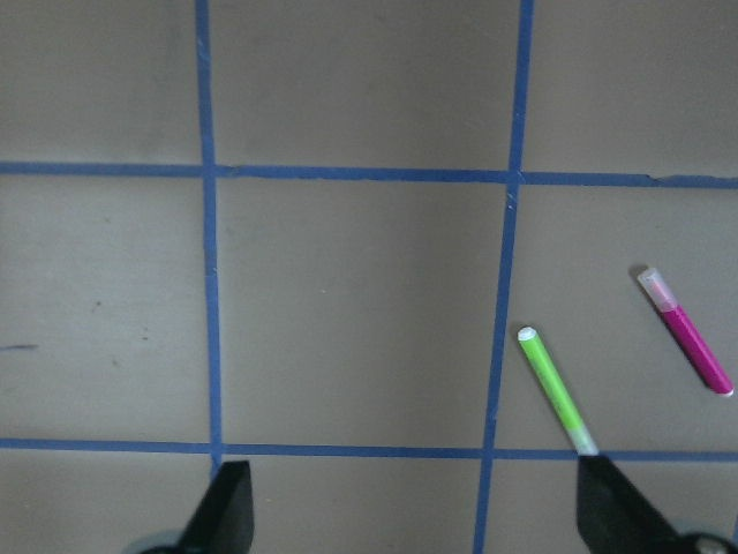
**Question:** What's the depth to pixel [512, 506], in inches? No need to be exact.
**Answer:** 19 in

**Question:** What's the depth to pixel [403, 358], in inches? No need to be exact.
**Answer:** 18 in

**Question:** What's the depth to pixel [579, 299], in inches? No need to be exact.
**Answer:** 17 in

**Question:** What's the depth to pixel [301, 229], in inches? No need to be exact.
**Answer:** 17 in

**Question:** What's the depth to pixel [708, 215], in inches? No need to be exact.
**Answer:** 17 in

